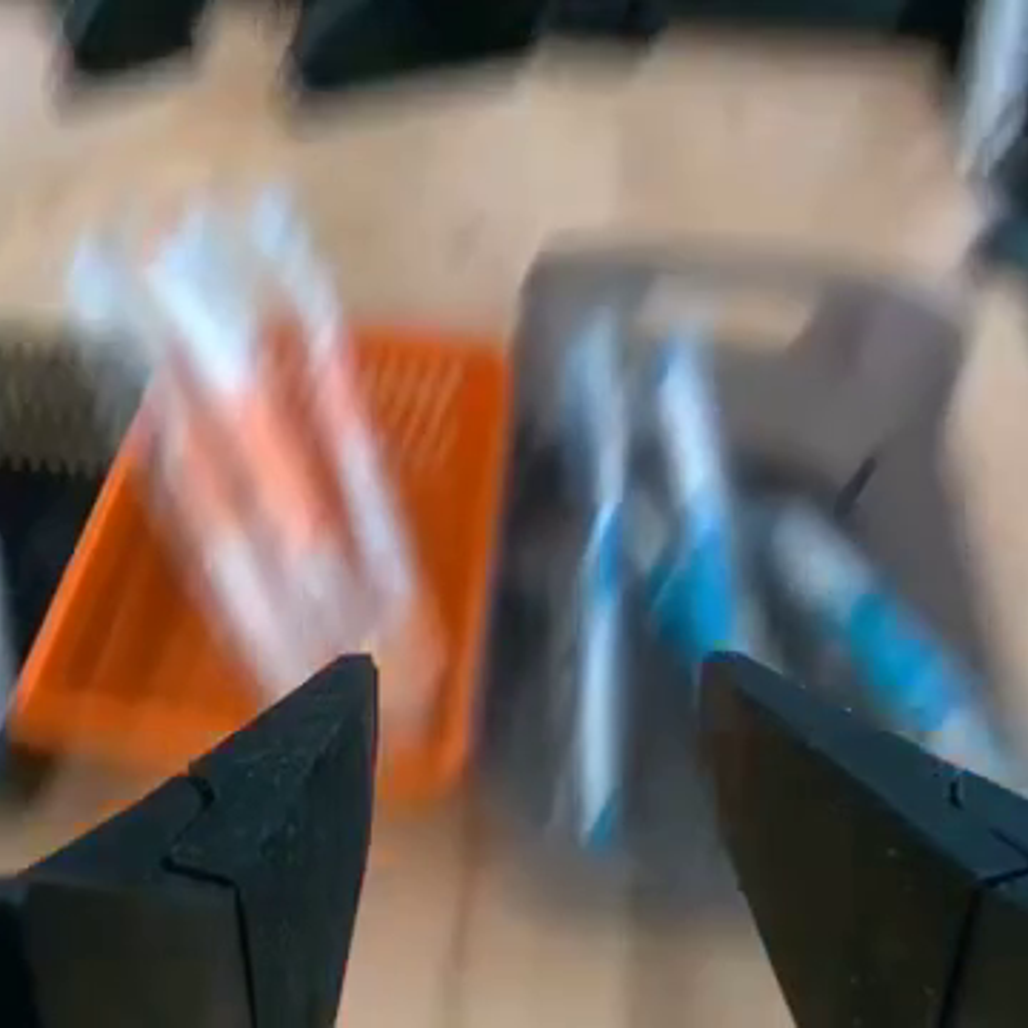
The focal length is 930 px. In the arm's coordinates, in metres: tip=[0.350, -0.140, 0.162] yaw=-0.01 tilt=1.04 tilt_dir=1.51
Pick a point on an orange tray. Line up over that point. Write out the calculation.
Orange tray: at (138, 681)
Where the gripper would land: (436, 1002)
Offset right in the picture ≈ -0.090 m
Offset up in the picture ≈ 0.084 m
Picture right, in the arm's axes = (cos(yaw), sin(yaw)) = (cos(-0.01), sin(-0.01)) = (1.000, -0.010)
Picture up, in the arm's axes = (-sin(yaw), cos(yaw)) = (0.010, 1.000)
Move = offset right × picture right + offset up × picture up = -0.090 × (1.000, -0.010) + 0.084 × (0.010, 1.000) = (-0.089, 0.085) m
Target = tip + move = (0.350, -0.140) + (-0.089, 0.085) = (0.261, -0.055) m
Length of the move = √((-0.089)² + 0.085²) = 0.123 m
Already lined up (within 0.02 m)? 0.123 ≥ 0.02, so no
